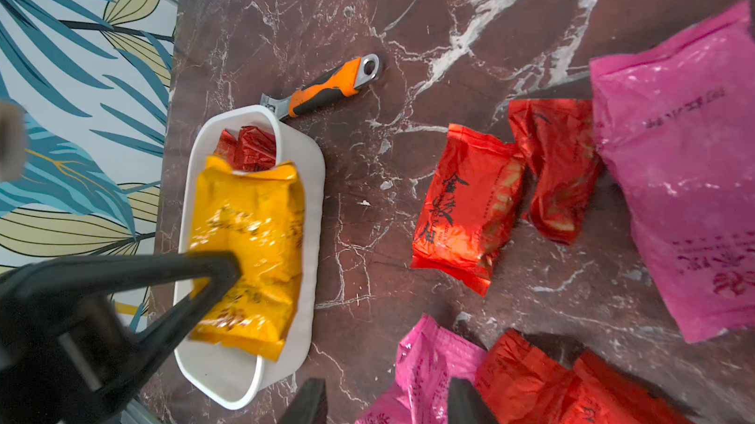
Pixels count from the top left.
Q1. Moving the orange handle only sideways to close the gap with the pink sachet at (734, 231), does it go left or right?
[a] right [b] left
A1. [a] right

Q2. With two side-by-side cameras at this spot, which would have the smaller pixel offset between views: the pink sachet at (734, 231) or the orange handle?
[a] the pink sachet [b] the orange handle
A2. [b] the orange handle

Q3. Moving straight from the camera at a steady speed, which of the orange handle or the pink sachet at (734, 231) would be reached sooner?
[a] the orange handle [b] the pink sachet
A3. [b] the pink sachet

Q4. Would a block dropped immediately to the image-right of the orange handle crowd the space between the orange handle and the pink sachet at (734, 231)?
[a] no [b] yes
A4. [b] yes

